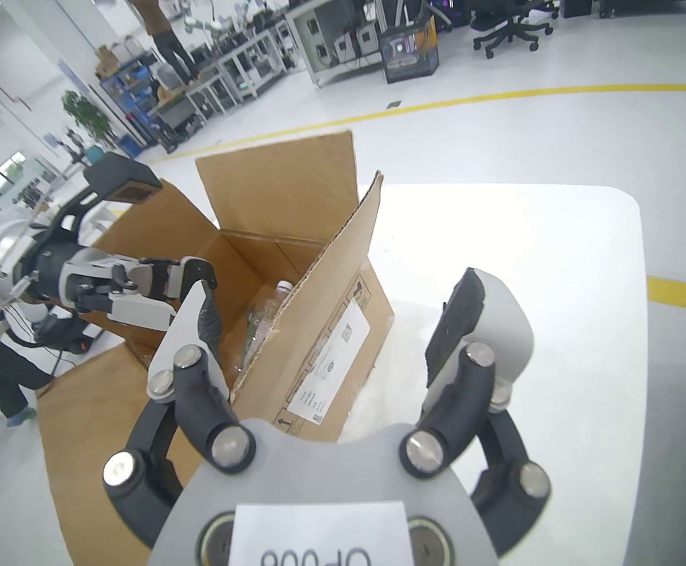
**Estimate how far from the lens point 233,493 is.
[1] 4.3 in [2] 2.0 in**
[2]

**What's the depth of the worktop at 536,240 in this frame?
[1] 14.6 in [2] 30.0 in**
[1]

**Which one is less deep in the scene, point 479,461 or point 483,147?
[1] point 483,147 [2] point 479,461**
[2]

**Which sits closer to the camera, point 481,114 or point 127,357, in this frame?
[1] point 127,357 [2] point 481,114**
[1]

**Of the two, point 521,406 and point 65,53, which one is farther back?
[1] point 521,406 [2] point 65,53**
[2]

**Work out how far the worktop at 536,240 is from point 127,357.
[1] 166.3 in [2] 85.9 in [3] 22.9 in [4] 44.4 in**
[3]

